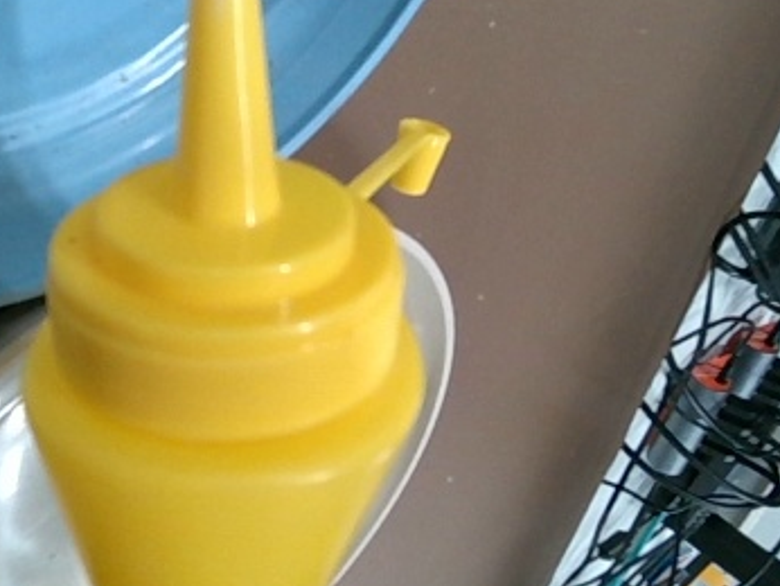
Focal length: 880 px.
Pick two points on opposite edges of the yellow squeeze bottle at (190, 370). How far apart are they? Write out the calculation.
Real size ~ 3.8 cm
Edges: (50, 311), (394, 457)
Size in the image = sqrt((394 - 50)**2 + (457 - 311)**2) = 374 px
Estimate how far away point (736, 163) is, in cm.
44.0
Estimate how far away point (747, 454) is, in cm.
68.0
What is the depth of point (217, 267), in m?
0.081
